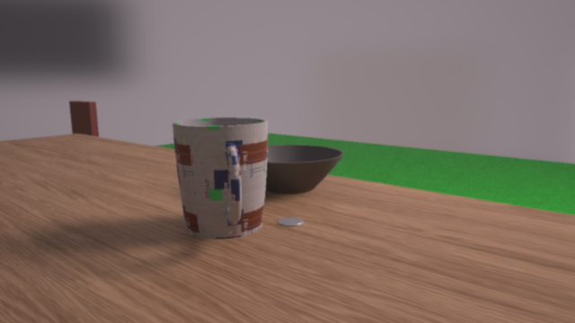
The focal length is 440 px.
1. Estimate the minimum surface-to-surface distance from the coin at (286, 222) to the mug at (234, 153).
~16 mm
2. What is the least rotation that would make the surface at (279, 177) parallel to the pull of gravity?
~40 degrees
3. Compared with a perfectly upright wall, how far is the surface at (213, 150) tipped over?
~2 degrees
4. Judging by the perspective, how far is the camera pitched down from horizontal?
~11 degrees
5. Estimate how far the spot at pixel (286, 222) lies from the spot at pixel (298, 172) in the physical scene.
~96 mm
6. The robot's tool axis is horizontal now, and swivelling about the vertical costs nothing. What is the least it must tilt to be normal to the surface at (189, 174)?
~4 degrees
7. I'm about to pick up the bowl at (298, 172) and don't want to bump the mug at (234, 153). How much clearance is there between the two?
~52 mm
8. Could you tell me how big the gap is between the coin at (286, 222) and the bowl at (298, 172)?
~75 mm
